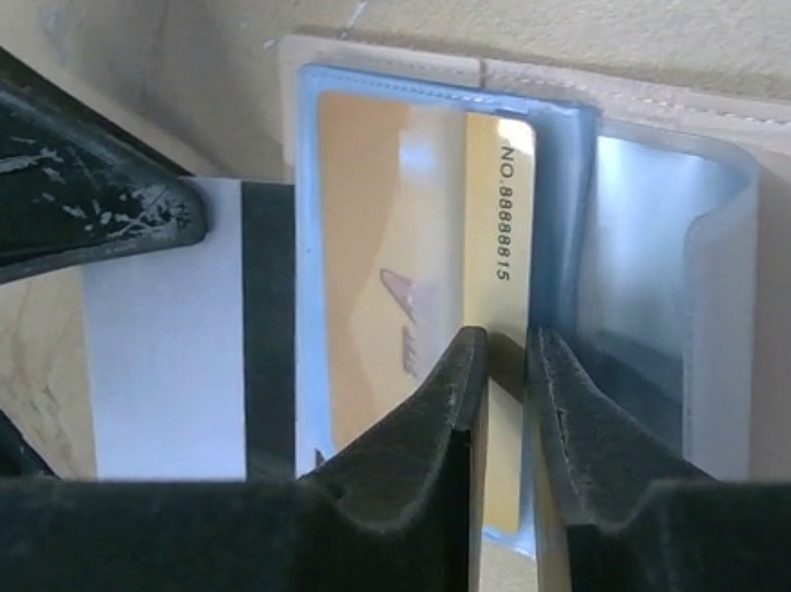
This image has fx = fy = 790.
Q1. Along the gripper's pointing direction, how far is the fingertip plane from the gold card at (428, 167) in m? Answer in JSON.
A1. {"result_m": 0.027}

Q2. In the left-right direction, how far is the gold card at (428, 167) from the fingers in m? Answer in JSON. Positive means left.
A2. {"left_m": 0.015}

